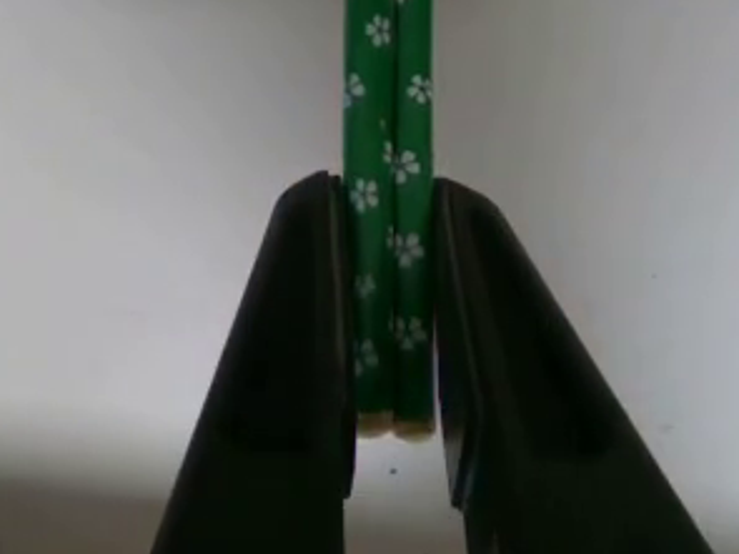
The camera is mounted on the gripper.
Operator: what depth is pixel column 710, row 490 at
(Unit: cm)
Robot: 25.5 cm
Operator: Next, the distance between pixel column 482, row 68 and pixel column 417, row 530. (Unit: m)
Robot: 0.133 m
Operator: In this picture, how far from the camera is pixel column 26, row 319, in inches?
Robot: 9.2 in
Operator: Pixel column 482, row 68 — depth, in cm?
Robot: 19.4 cm
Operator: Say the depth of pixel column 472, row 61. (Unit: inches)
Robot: 7.6 in
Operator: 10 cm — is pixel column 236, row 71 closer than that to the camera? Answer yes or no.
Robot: no
